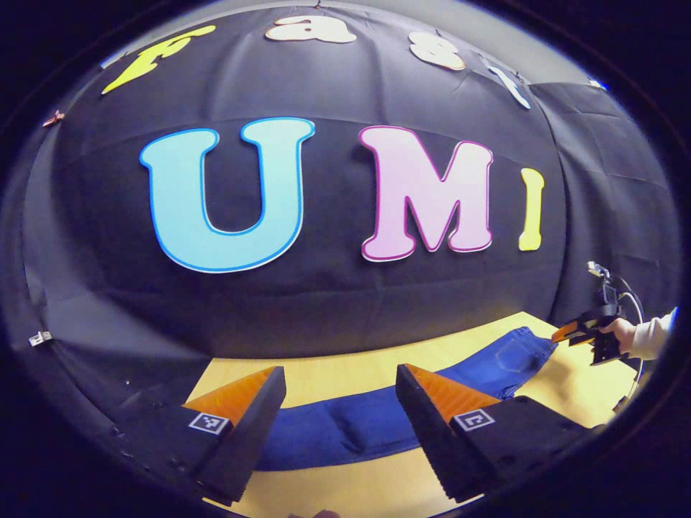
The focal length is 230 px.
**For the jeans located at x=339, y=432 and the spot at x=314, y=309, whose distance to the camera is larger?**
the spot at x=314, y=309

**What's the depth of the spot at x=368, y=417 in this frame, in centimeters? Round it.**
34 centimeters

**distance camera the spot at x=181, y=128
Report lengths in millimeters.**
297 millimeters

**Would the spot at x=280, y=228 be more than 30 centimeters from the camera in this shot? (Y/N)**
Y

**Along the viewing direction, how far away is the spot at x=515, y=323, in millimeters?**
635 millimeters

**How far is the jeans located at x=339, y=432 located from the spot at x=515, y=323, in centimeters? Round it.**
71 centimeters

